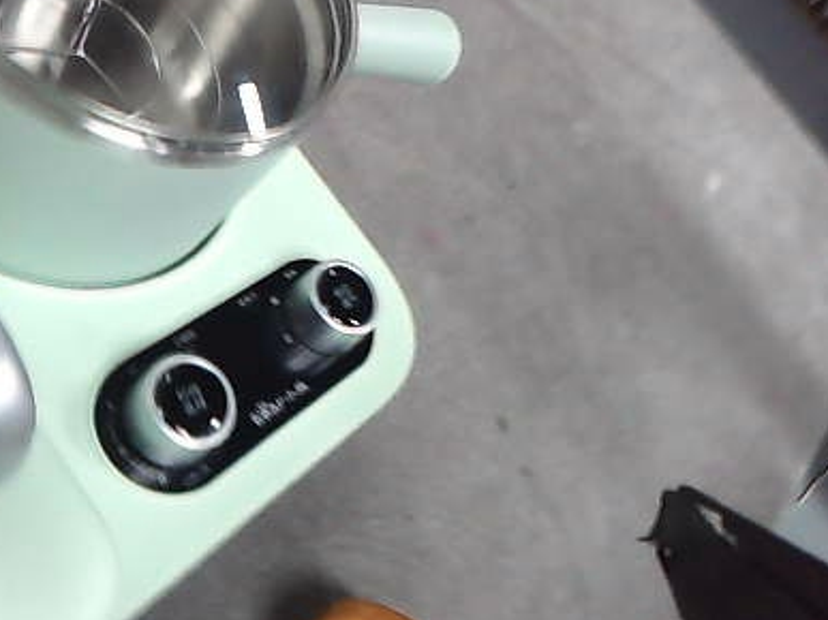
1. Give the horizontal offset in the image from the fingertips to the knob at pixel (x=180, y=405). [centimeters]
4.3 centimeters left.
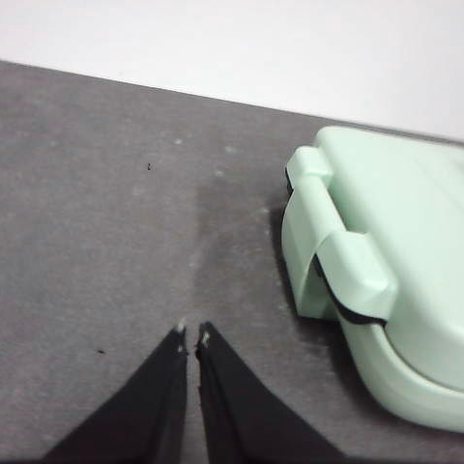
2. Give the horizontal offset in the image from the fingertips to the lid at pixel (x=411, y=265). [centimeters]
11.1 centimeters right.
